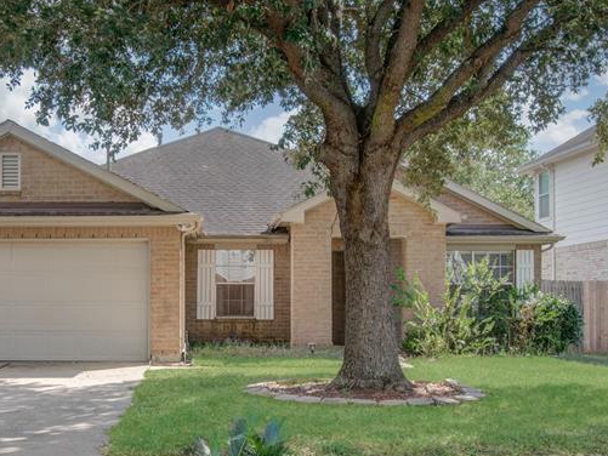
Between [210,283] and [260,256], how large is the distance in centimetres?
132

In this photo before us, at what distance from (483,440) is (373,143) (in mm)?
4620

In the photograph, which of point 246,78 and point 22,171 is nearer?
point 246,78

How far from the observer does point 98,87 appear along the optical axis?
391 inches

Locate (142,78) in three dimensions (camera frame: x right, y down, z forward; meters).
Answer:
(-2.27, -2.11, 11.68)

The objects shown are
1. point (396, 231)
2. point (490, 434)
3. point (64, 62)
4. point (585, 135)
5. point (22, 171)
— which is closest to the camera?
point (490, 434)

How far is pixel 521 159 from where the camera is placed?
50.2 meters

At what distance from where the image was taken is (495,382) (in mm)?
12708

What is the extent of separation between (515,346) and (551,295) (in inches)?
74.8

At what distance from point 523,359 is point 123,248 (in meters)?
8.07

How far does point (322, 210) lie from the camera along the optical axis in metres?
19.1

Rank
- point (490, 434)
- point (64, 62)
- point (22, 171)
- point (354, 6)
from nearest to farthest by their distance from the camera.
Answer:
point (490, 434) < point (64, 62) < point (354, 6) < point (22, 171)

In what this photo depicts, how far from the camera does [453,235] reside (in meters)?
20.3

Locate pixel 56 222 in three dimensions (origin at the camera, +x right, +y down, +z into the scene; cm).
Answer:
(-459, -11, 1509)

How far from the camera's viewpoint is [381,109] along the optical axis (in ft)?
37.2

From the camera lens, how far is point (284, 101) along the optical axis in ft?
47.8

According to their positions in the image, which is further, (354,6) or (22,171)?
(22,171)

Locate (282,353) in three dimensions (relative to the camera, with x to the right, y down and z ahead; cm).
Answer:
(-47, 268, 1777)

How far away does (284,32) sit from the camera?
10.5 meters

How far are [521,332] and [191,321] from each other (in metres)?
7.28

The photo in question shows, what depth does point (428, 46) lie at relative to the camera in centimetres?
1212

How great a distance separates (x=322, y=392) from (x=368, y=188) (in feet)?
9.16

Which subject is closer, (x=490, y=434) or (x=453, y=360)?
(x=490, y=434)
